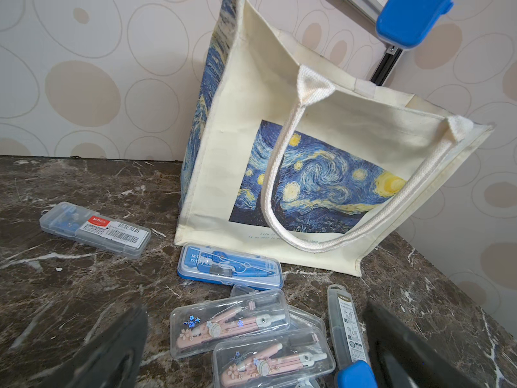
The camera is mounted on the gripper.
sideways offset of the canvas bag near 351,148 from fingertips	right 12 cm
gripper advance needed to reach the blue case near 209,264	17 cm
the red label near 94,220 from gripper fingertips	30 cm
the blue case near 209,264 side-to-side offset from the fingertips	left 6 cm
